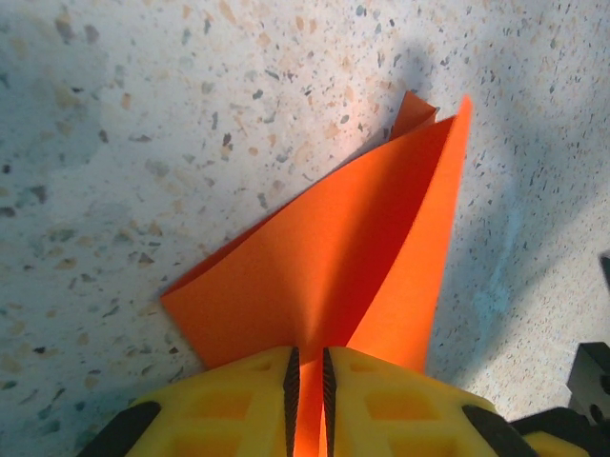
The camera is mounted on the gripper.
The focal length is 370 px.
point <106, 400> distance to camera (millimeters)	67
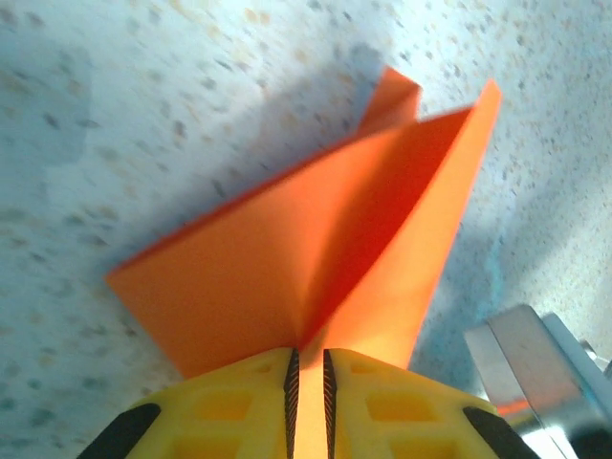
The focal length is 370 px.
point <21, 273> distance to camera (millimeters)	61
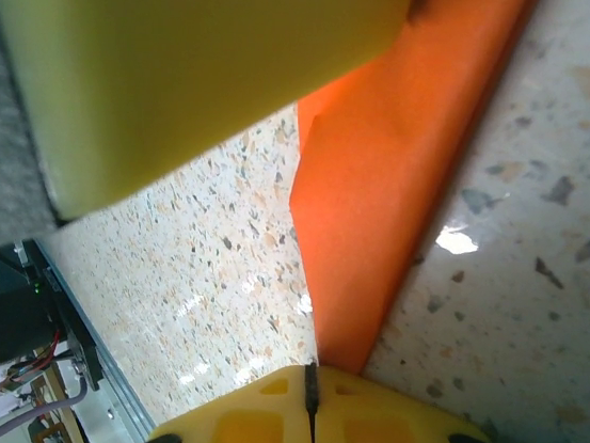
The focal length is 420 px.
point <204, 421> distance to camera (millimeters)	66
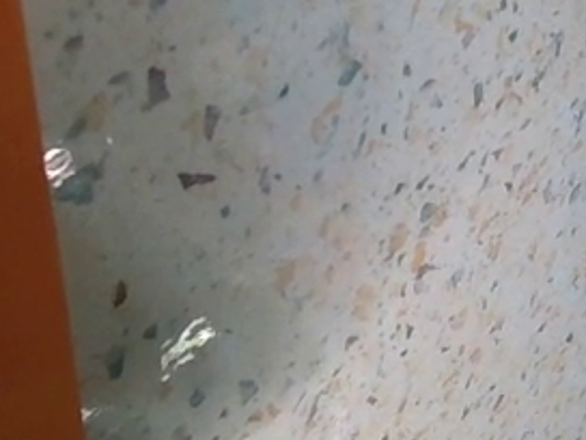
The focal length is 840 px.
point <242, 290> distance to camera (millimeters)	86
